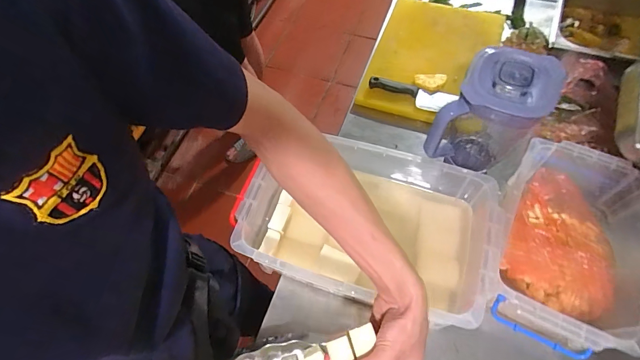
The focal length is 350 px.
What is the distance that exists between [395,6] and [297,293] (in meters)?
0.84

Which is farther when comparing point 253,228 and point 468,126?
point 468,126

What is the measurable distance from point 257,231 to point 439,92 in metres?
0.53

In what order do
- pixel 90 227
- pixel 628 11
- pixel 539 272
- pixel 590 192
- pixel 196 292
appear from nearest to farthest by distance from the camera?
pixel 90 227 → pixel 196 292 → pixel 539 272 → pixel 590 192 → pixel 628 11

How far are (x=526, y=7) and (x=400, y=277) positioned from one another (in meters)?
0.98

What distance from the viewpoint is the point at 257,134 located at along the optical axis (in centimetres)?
35.4

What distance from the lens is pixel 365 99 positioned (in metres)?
0.85

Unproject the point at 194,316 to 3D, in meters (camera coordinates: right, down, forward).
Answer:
(-0.168, 0.184, 0.470)

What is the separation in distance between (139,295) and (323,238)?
1.109 ft

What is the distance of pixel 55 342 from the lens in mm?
274

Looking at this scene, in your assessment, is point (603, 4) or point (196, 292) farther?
point (603, 4)

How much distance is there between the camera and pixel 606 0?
35.07 inches

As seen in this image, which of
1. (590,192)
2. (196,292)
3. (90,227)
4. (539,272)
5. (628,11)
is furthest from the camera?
(628,11)

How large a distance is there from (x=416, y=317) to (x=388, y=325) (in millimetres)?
32

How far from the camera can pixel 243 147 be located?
167.1 centimetres

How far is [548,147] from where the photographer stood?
24.54 inches

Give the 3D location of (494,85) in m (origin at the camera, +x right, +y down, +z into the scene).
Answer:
(0.276, -0.149, 0.552)

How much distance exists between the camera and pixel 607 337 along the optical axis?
476 millimetres

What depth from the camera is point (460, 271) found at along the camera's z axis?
58.3 centimetres

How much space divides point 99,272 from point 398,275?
0.933 feet

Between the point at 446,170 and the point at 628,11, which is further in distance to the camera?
the point at 628,11

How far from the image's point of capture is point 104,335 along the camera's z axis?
313 millimetres

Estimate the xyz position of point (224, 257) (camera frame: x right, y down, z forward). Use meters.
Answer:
(-0.149, 0.121, 0.546)
